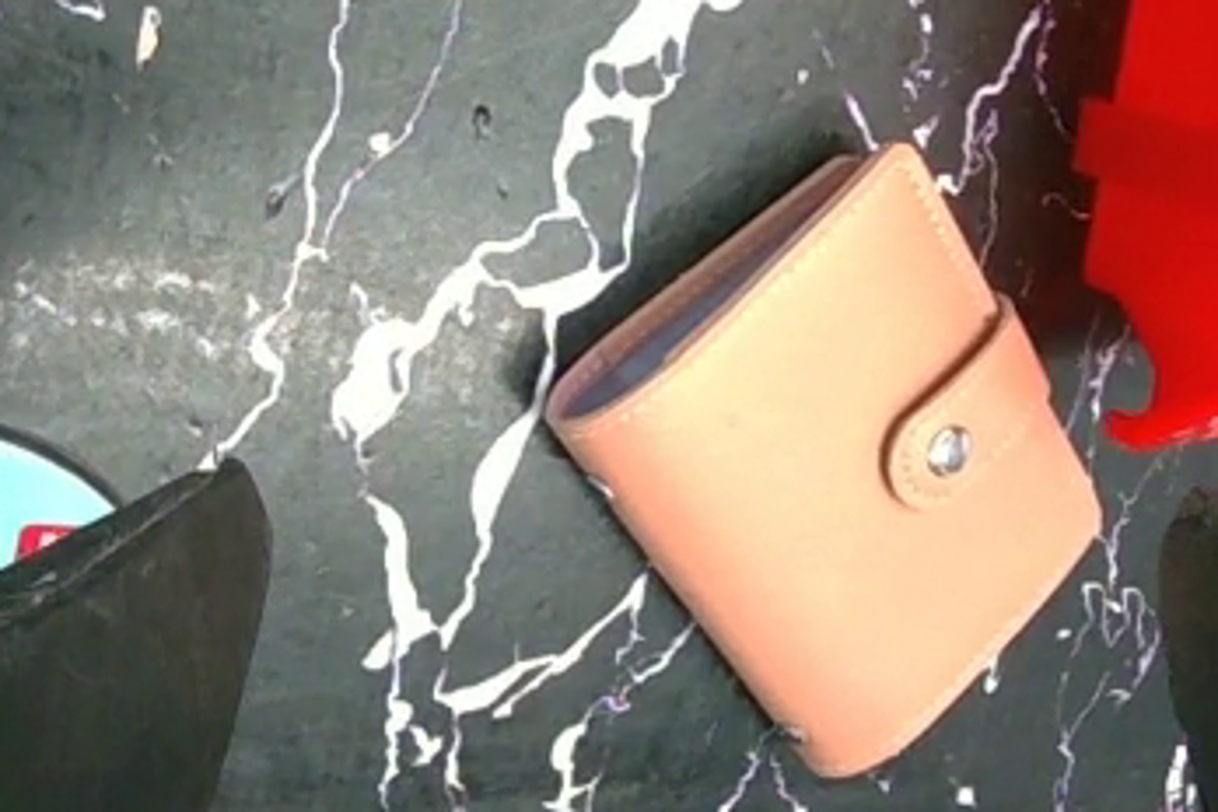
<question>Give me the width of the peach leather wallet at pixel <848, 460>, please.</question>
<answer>Roughly 7.9 centimetres</answer>
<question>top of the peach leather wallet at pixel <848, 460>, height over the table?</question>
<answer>Roughly 2.2 centimetres</answer>
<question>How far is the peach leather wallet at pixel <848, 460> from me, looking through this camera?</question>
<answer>Roughly 26.8 centimetres</answer>
